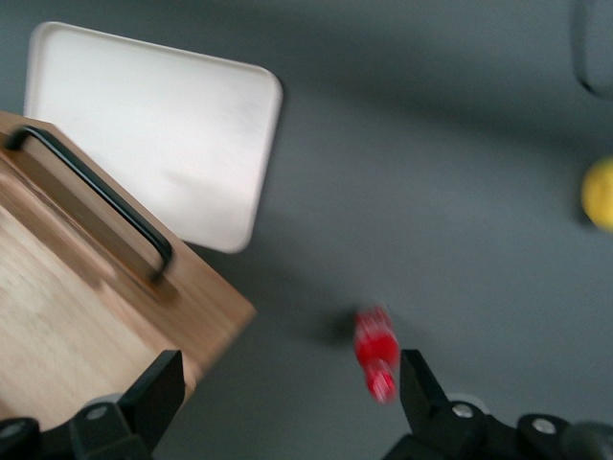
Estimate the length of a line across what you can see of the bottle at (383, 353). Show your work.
True size ~ 5.0 cm
Opposite edges: (358, 362), (398, 348)
Apparent size = sqrt((398 - 358)**2 + (362 - 348)**2) = 42 px
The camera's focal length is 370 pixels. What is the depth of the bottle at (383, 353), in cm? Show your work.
Depth = focal length * true size / apparent size = 370 * 5.0 / 42 = 44.0 cm
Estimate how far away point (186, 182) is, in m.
0.557
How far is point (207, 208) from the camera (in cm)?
55.9
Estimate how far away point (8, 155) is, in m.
0.299
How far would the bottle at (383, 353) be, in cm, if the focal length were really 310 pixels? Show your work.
Depth = focal length * true size / apparent size = 310 * 5.0 / 42 = 36.9 cm
